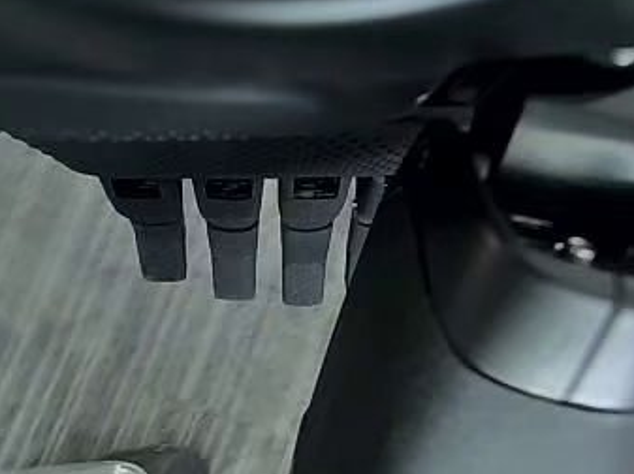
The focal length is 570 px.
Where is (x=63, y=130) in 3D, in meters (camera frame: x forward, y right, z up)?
(0.067, -0.030, 0.013)

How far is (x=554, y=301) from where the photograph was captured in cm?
5.6

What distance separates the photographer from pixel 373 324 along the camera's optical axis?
7.1 centimetres

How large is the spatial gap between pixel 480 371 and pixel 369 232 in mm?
22

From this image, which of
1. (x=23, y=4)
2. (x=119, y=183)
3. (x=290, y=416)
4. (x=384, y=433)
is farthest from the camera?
(x=290, y=416)

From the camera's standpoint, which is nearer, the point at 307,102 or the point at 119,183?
the point at 307,102

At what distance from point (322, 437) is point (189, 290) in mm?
542

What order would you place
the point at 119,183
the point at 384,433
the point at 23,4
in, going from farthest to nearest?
the point at 119,183, the point at 384,433, the point at 23,4

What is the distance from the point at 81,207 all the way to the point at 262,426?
0.302m

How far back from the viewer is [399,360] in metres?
0.067

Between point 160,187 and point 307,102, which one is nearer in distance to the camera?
point 307,102

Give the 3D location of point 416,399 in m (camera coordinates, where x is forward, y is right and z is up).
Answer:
(0.066, 0.011, -0.019)

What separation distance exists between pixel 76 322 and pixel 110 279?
56 millimetres

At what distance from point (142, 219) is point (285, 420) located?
0.505m

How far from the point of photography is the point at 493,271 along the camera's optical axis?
5.8 centimetres

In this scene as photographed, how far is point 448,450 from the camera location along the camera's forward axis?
0.065m

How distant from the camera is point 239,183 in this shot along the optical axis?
131 mm

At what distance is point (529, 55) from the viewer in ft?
0.189

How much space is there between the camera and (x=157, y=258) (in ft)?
0.542

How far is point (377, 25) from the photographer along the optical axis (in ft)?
0.170

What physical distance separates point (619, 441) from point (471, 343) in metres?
0.020

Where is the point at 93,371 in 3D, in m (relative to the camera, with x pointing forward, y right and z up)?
(0.566, -0.232, -0.139)
